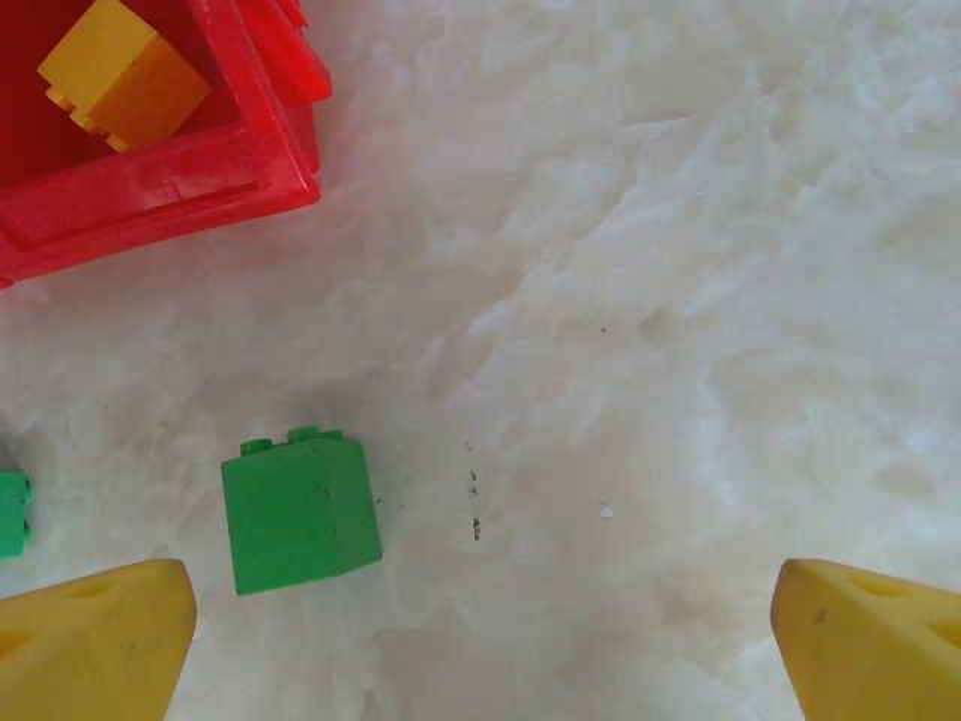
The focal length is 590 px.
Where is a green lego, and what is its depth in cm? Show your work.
Position in the image: (301, 514)
Endpoints: (228, 519), (371, 493)
Size in the image = √((371 − 228)² + (519 − 493)²) = 145 px
Actual size ≈ 4.3 cm
Depth = focal length × actual size ÷ size in the image = 590 × 4.3 ÷ 145 = 17.5 cm
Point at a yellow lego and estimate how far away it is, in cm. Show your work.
Position in the image: (123, 69)
Endpoints: (80, 127), (161, 38)
Size in the image = √((161 − 80)² + (127 − 38)²) = 120 px
Actual size ≈ 4.2 cm
Depth = focal length × actual size ÷ size in the image = 590 × 4.2 ÷ 120 = 20.6 cm
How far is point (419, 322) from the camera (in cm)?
20.0
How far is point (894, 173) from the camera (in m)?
0.174
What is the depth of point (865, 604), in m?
0.074
